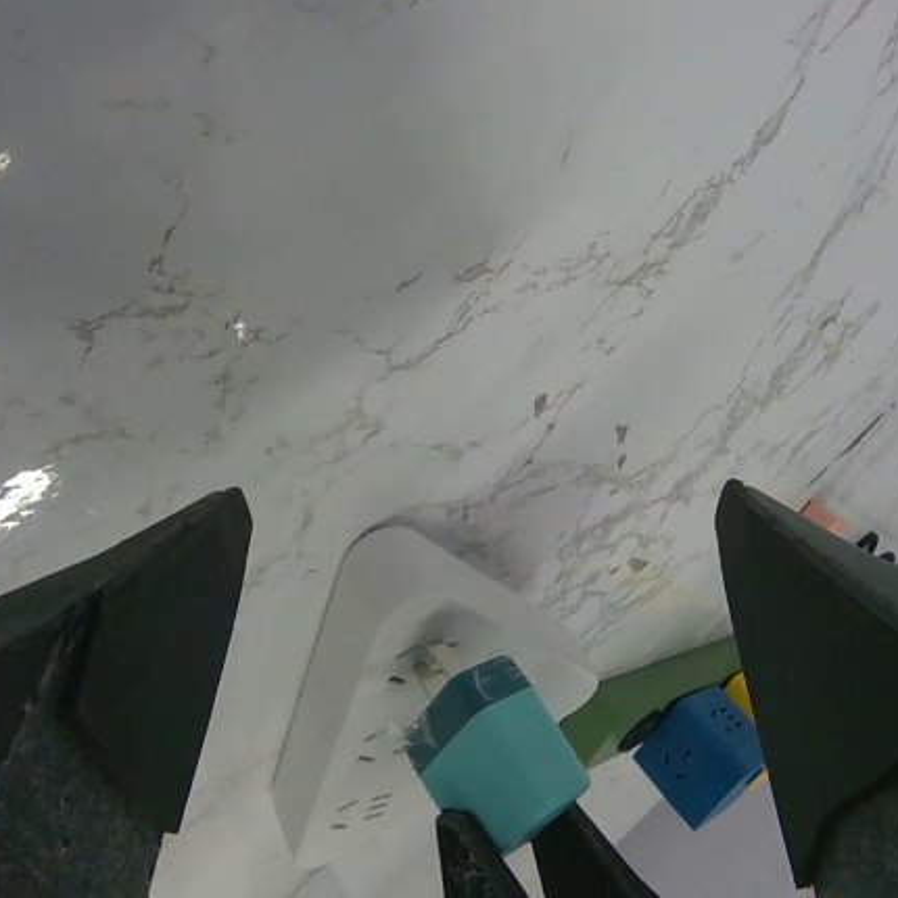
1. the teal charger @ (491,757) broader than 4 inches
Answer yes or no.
No
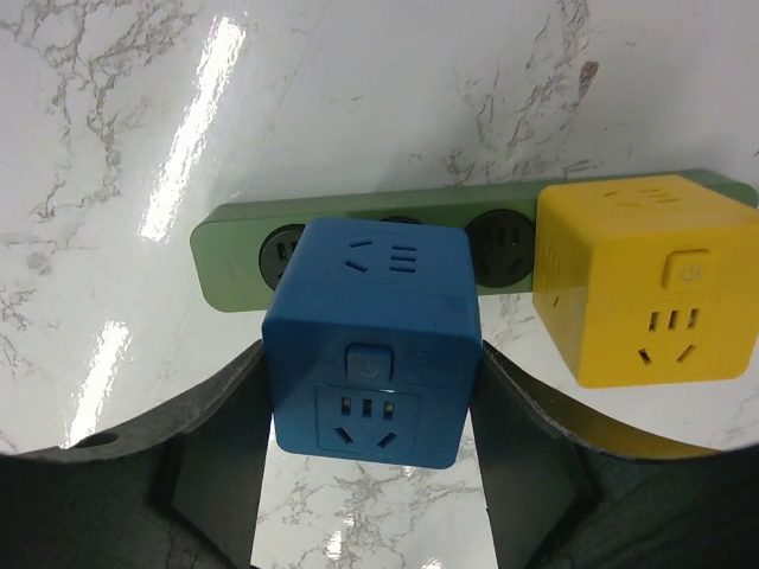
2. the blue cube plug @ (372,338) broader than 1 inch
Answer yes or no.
Yes
